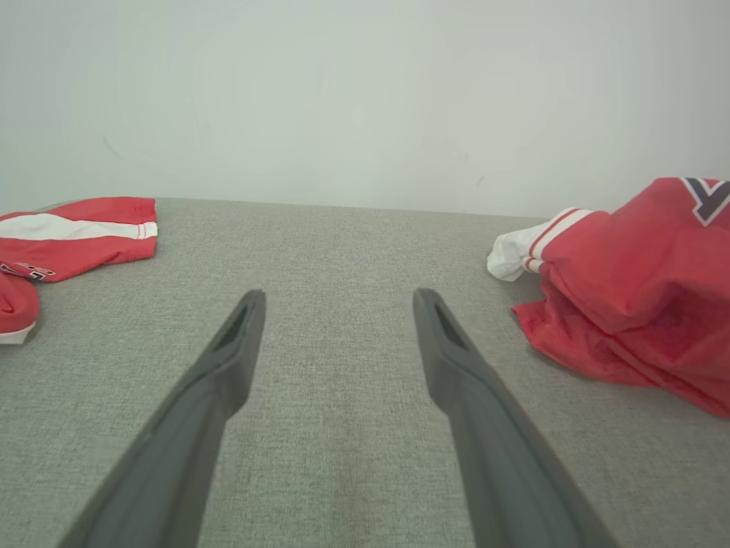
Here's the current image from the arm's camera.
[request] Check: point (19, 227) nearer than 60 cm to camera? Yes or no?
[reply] Yes.
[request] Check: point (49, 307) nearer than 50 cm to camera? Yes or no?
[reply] Yes.
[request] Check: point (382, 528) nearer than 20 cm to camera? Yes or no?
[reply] Yes.
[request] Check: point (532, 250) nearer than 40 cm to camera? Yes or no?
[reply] Yes.
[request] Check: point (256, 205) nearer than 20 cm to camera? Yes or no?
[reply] No.
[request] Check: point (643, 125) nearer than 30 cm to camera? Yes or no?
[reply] No.
